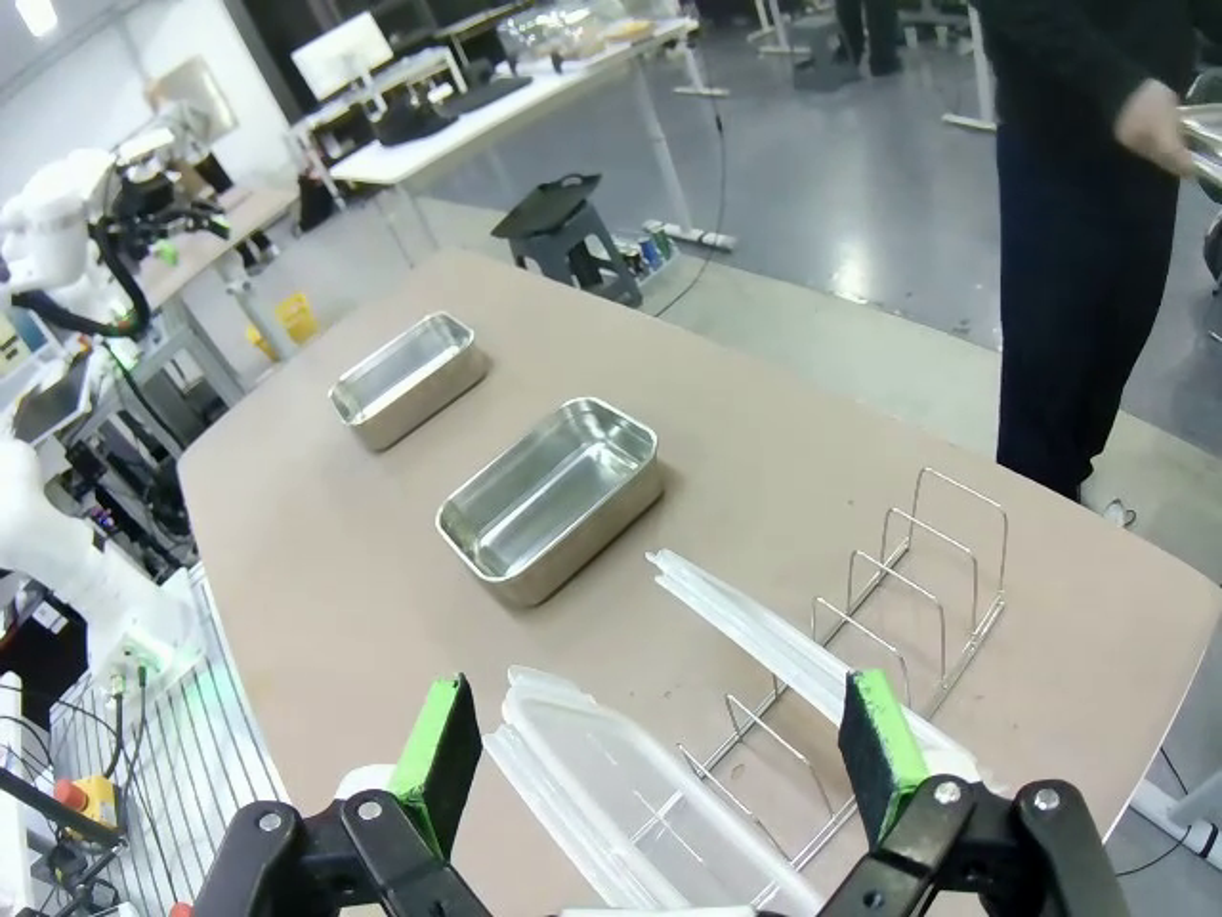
Prompt: From end to end, how long is the container at x=554, y=497?
A. 79.3 centimetres B. 19.1 centimetres C. 38.9 centimetres
Response: B

